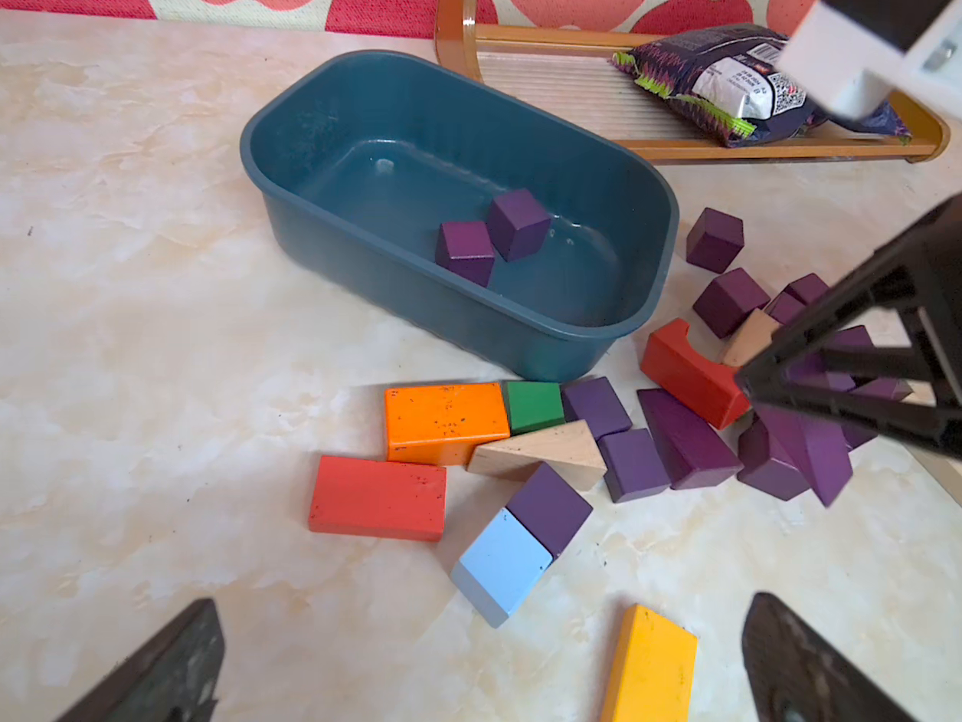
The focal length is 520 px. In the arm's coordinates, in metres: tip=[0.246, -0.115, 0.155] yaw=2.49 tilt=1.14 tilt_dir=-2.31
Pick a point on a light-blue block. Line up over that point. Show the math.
Light-blue block: at (502, 569)
Spot straight below the gripper: (412, 692)
Offset right in the picture: about 0.031 m
Offset up in the picture: about 0.038 m
Picture right, in the arm's axes = (cos(yaw), sin(yaw)) = (cos(2.49), sin(2.49)) = (-0.795, 0.606)
Picture up, in the arm's axes = (-sin(yaw), cos(yaw)) = (-0.606, -0.795)
Move = offset right * picture right + offset up * picture up = 0.031 * (-0.795, 0.606) + 0.038 * (-0.606, -0.795) = (-0.048, -0.011) m
Target = tip + move = (0.246, -0.115) + (-0.048, -0.011) = (0.198, -0.126) m
Distance to move = sqrt((-0.048)^2 + (-0.011)^2) = 0.049 m
Lined up to begin with (within 0.02 m)? 0.049 >= 0.02, so no
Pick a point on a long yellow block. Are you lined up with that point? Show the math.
Long yellow block: at (644, 699)
Spot straight below the gripper: (412, 692)
Offset right in the picture: about 0.092 m
Offset up in the picture: about -0.002 m
Picture right, in the arm's axes = (cos(yaw), sin(yaw)) = (cos(2.49), sin(2.49)) = (-0.795, 0.606)
Picture up, in the arm's axes = (-sin(yaw), cos(yaw)) = (-0.606, -0.795)
Move = offset right * picture right + offset up * picture up = 0.092 * (-0.795, 0.606) + (-0.002) * (-0.606, -0.795) = (-0.072, 0.057) m
Target = tip + move = (0.246, -0.115) + (-0.072, 0.057) = (0.174, -0.058) m
Distance to move = sqrt((-0.072)^2 + 0.057^2) = 0.092 m
Lined up (within 0.02 m)? 0.092 >= 0.02, so no
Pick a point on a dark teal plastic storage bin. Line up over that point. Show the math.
Dark teal plastic storage bin: at (426, 312)
Spot straight below the gripper: (412, 692)
Offset right in the picture: about -0.007 m, ignoring height (the point only appears right of the landing spot because of the viewpoint)
Offset up in the picture: about 0.164 m
Picture right, in the arm's axes = (cos(yaw), sin(yaw)) = (cos(2.49), sin(2.49)) = (-0.795, 0.606)
Picture up, in the arm's axes = (-sin(yaw), cos(yaw)) = (-0.606, -0.795)
Move = offset right * picture right + offset up * picture up = -0.007 * (-0.795, 0.606) + 0.164 * (-0.606, -0.795) = (-0.094, -0.135) m
Target = tip + move = (0.246, -0.115) + (-0.094, -0.135) = (0.152, -0.250) m
Distance to move = sqrt((-0.094)^2 + (-0.135)^2) = 0.165 m
Lined up to begin with (within 0.02 m)? 0.165 >= 0.02, so no
